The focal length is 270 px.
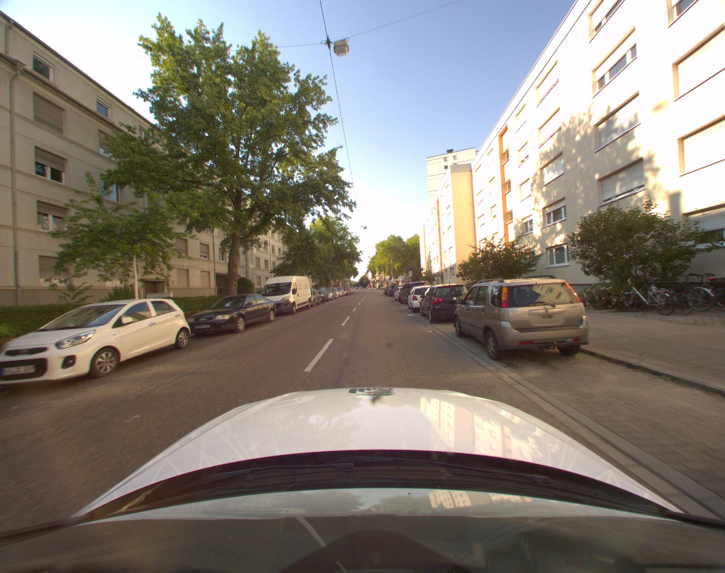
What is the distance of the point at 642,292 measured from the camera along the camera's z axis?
9.23 m

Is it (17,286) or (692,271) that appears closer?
(692,271)

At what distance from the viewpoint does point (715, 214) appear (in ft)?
30.0

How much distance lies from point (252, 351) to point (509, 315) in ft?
18.0

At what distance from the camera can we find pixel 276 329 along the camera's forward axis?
9911 mm

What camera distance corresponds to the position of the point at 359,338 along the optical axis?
770cm

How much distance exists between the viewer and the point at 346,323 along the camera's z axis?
1103cm

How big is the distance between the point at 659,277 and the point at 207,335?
16.5m

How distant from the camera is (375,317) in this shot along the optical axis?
42.2 ft

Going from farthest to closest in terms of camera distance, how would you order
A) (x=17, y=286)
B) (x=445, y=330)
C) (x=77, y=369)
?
(x=17, y=286) > (x=445, y=330) > (x=77, y=369)

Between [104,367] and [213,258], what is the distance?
2940 cm

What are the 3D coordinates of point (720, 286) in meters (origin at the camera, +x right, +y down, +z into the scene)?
(10.38, 0.04, 7.97)

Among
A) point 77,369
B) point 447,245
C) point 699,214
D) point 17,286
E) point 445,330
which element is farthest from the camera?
point 447,245

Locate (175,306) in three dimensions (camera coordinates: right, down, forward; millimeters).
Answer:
(-5453, 612, 7695)

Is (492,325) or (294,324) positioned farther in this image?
(294,324)

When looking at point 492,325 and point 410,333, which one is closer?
point 492,325

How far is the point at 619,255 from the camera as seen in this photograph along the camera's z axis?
10.7 m

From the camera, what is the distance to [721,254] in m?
8.85

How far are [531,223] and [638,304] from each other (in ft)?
43.2

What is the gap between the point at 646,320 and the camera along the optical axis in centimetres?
768

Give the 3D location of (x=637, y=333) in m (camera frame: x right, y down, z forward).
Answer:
(6.19, 1.10, 6.24)

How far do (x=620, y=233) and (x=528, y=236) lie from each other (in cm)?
1180

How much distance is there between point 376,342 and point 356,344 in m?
0.62
